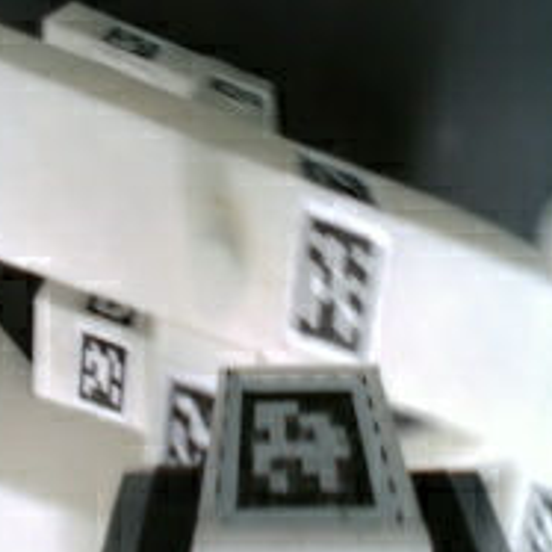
| sensor-to-large white slab at (169, 190) distance (metres) | 0.122 |
| sensor-to-surface at (110, 178) distance (metres) | 0.121 |
| sensor-to-square tag at (337, 278) distance (metres) | 0.129 |
| sensor-to-surface at (473, 237) distance (metres) | 0.135 |
| sensor-to-surface at (90, 329) distance (metres) | 0.205 |
